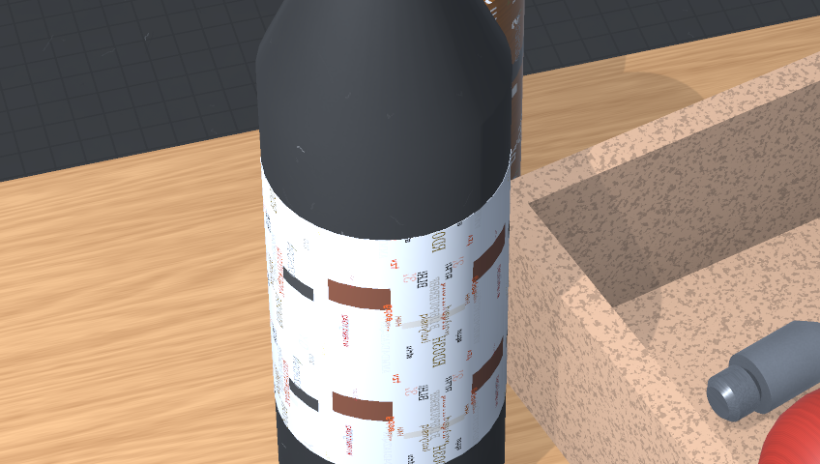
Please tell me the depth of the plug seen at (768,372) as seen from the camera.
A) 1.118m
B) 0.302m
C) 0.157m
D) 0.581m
A
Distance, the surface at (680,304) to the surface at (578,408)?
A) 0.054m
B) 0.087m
B
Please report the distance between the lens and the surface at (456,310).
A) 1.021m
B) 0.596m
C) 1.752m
A
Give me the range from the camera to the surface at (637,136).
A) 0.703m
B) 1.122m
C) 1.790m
B
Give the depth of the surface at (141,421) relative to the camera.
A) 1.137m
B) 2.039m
A
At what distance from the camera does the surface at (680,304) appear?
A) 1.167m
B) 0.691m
A
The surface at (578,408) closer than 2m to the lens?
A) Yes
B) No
A
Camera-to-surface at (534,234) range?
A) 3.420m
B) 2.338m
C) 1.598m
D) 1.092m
D
